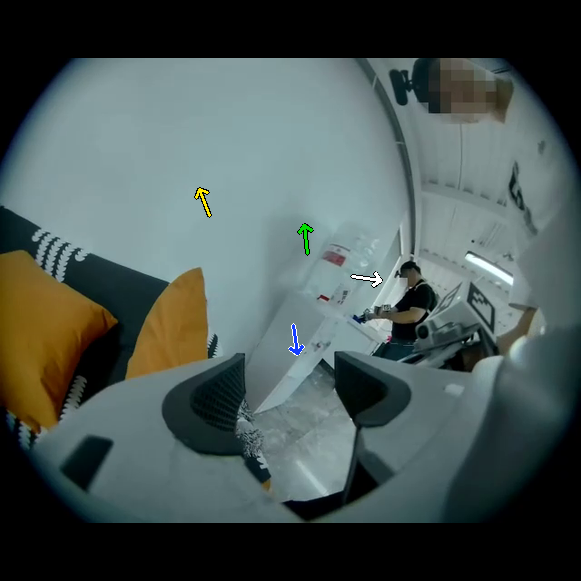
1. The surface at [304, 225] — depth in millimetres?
691 mm
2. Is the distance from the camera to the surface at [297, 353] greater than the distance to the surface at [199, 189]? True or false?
True
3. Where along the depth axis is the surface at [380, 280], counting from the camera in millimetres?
2403 mm
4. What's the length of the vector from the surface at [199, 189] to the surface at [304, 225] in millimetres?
512 mm
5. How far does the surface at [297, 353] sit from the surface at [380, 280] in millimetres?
2527 mm
